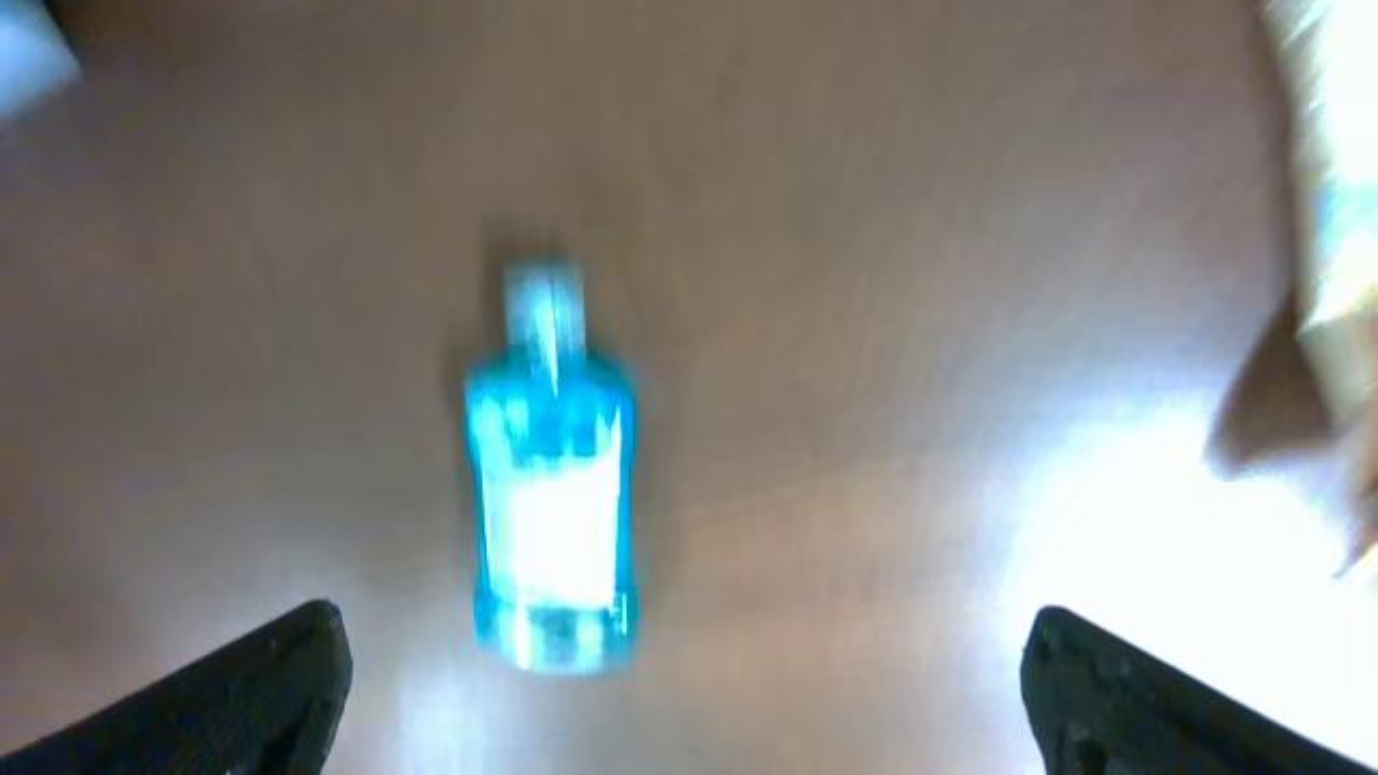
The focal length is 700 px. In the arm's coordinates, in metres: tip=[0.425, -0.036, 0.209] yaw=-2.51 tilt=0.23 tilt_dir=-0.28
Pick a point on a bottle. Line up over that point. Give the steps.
Bottle: at (547, 397)
Going straight down, the gripper lands at: (758, 345)
Error right in the picture ≈ -0.090 m
Error up in the picture ≈ -0.022 m
Picture right, in the arm's axes = (cos(yaw), sin(yaw)) = (cos(-2.51), sin(-2.51)) = (-0.807, -0.590)
Picture up, in the arm's axes = (-sin(yaw), cos(yaw)) = (0.590, -0.807)
Move = error right × picture right + error up × picture up = -0.090 × (-0.807, -0.590) + (-0.022) × (0.590, -0.807) = (0.060, 0.071) m
New position = tip + move = (0.425, -0.036) + (0.060, 0.071) = (0.485, 0.035) m
Distance to move = √(0.060² + 0.071²) = 0.093 m
Lined up already (within 0.02 m)? 0.093 ≥ 0.02, so no
